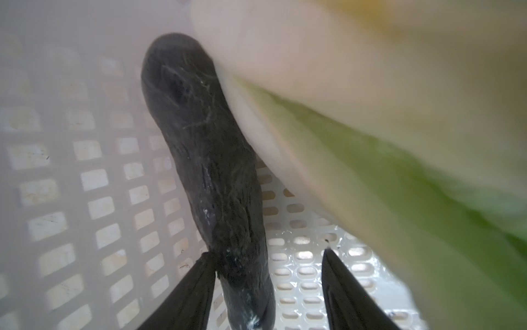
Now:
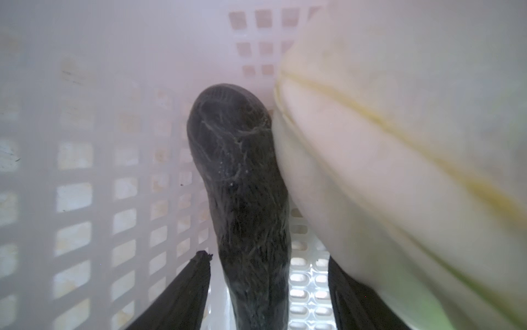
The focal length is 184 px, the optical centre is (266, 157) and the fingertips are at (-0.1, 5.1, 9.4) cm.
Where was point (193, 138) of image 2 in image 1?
[154, 87]
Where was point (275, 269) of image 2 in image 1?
[252, 208]
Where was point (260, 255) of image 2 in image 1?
[237, 197]
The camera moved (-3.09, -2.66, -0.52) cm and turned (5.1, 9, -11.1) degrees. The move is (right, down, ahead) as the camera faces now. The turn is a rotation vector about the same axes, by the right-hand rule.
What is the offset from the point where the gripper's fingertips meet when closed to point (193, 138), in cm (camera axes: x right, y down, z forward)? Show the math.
Match in image 1: (154, 87)
Lens distortion: small
Without the rotation = (154, 87) rotated by (-5.1, -9, 11.1) degrees = (131, 74)
Disparity in y = 74 − 138 = -64 px
Pixels from centre = 74 − 157 = -83 px
Depth = (focal length × move down − pixels from centre × move ahead) ÷ disparity = (184 × (-2.66) − (-83) × (-0.52)) ÷ (-64) = (-489.44 − 43.16) ÷ (-64) = -532.6 ÷ (-64) = 8.3 cm
Right of the camera = (x − centre x) × depth ÷ focal length = (193 − 266) × 8.3 ÷ 184 = -3.3 cm
Down from the camera = (y − centre y) × depth ÷ focal length = (138 − 157) × 8.3 ÷ 184 = -0.9 cm
Offset = (right, down, depth) − fingertips = (-3.3, -0.9, 8.3) − (-0.1, 5.1, 9.4) = (-3.2, -6.0, -1.1) cm
Between the fingers? no
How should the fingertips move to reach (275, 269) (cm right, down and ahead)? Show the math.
Match in image 1: (252, 208)
Lens distortion: small
Without the rotation = (252, 208) rotated by (-5.1, -9, 11.1) degrees = (210, 221)
Disparity in x = 210 − 275 = -65 px
Pixels from centre = 210 − 266 = -56 px
Depth = (focal length × move right − pixels from centre × move ahead) ÷ disparity = (184 × (-3.09) − (-56) × (-0.52)) ÷ (-65) = (-568.56 − 29.12) ÷ (-65) = -597.68 ÷ (-65) = 9.2 cm
Right of the camera ≈ 0.5 cm
Down from the camera ≈ 5.2 cm
Offset = (right, down, depth) − fingertips = (0.5, 5.2, 9.2) − (-0.1, 5.1, 9.4) = (0.6, 0.1, -0.2) cm
Between the fingers? yes
